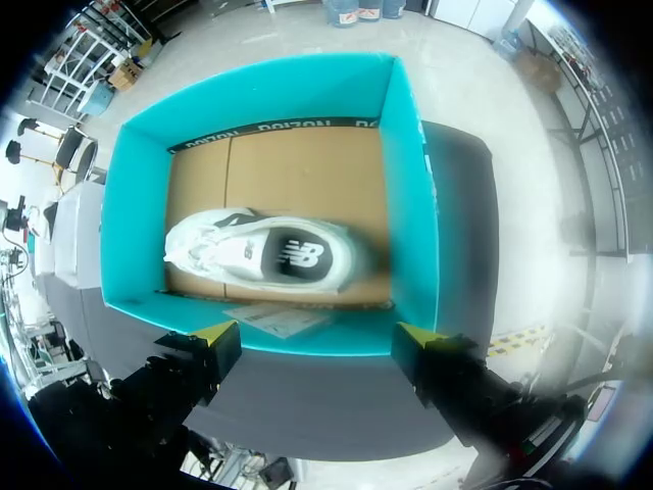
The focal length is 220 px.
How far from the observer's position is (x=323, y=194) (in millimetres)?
304

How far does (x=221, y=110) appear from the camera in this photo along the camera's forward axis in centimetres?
23.8

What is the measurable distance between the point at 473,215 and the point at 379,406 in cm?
36.5

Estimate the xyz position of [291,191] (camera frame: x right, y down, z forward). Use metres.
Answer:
(-0.042, -0.083, 0.309)

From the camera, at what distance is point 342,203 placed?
301 millimetres

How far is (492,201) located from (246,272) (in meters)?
0.40

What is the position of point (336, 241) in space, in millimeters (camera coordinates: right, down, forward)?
(18, -7, 235)

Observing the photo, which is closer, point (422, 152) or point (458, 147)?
point (422, 152)

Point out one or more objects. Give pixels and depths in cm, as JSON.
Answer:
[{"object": "teal box", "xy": [403, 195], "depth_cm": 22.0}]

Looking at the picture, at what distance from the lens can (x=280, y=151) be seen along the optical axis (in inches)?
12.26

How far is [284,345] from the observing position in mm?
164

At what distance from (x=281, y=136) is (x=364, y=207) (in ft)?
0.58

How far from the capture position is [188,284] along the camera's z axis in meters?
0.33

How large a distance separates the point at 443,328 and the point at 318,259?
9.08 inches

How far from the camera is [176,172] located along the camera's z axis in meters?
0.33

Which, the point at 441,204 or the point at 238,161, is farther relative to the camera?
the point at 238,161

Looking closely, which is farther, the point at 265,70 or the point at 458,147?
the point at 458,147

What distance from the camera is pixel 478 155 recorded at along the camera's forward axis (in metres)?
0.28
